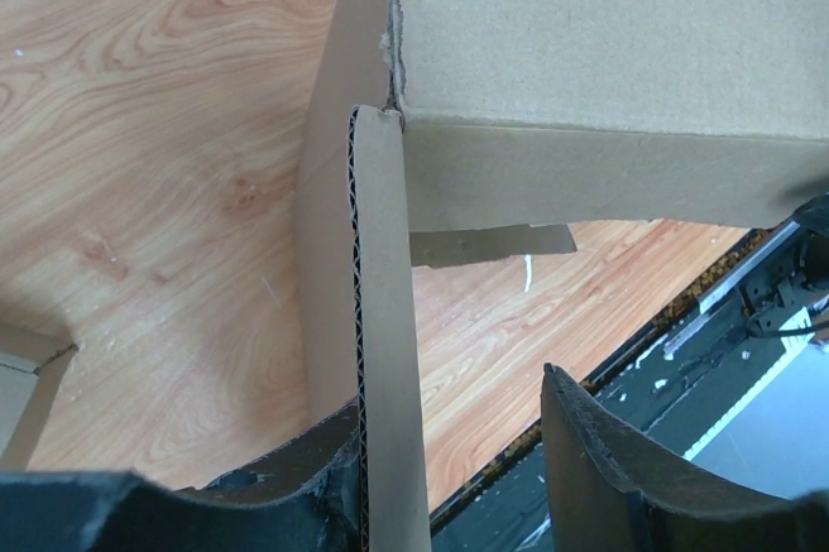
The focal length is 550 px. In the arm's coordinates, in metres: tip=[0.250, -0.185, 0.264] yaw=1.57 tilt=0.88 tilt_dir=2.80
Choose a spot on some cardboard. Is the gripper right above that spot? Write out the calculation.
Cardboard: pixel (0, 363)
Where the gripper would land: (337, 304)
Error right in the picture ~ -0.170 m
Error up in the picture ~ -0.022 m
Picture right, in the arm's axes = (cos(yaw), sin(yaw)) = (cos(1.57), sin(1.57)) = (0.001, 1.000)
Picture up, in the arm's axes = (-sin(yaw), cos(yaw)) = (-1.000, 0.001)
Move = error right * picture right + error up * picture up = -0.170 * (0.001, 1.000) + (-0.022) * (-1.000, 0.001) = (0.022, -0.170) m
Goal = tip + move = (0.250, -0.185) + (0.022, -0.170) = (0.272, -0.355) m
Distance to move = sqrt(0.022**2 + (-0.170)**2) = 0.171 m
Lined up (within 0.02 m)? 0.171 >= 0.02, so no
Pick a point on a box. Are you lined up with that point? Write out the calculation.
Box: pixel (517, 116)
Where the gripper would land: (337, 304)
Error right in the picture ~ 0.007 m
Error up in the picture ~ 0.067 m
Picture right, in the arm's axes = (cos(yaw), sin(yaw)) = (cos(1.57), sin(1.57)) = (0.001, 1.000)
Picture up, in the arm's axes = (-sin(yaw), cos(yaw)) = (-1.000, 0.001)
Move = error right * picture right + error up * picture up = 0.007 * (0.001, 1.000) + 0.067 * (-1.000, 0.001) = (-0.067, 0.007) m
Goal = tip + move = (0.250, -0.185) + (-0.067, 0.007) = (0.183, -0.178) m
Distance to move = sqrt((-0.067)**2 + 0.007**2) = 0.067 m
Lined up (within 0.02 m)? 0.067 >= 0.02, so no
